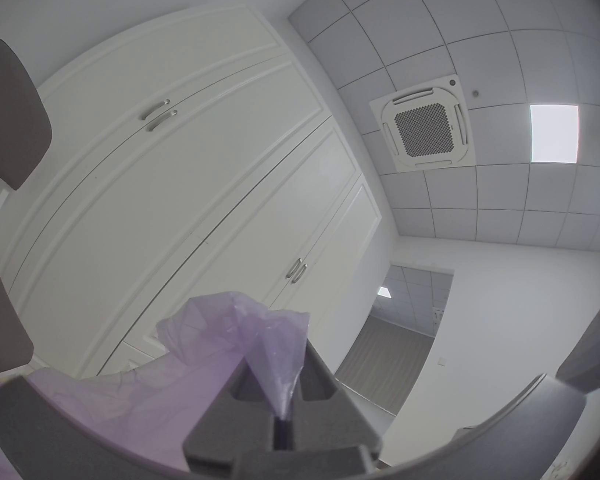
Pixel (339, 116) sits 71 inches from the camera.
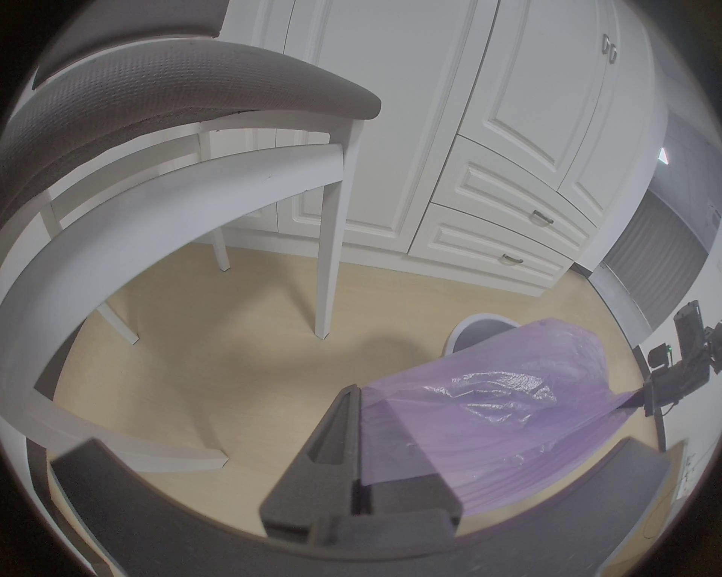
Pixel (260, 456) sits 10 inches from the camera.
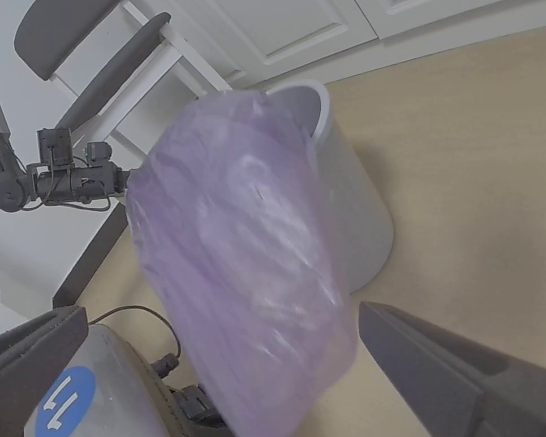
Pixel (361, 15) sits 21 inches from the camera.
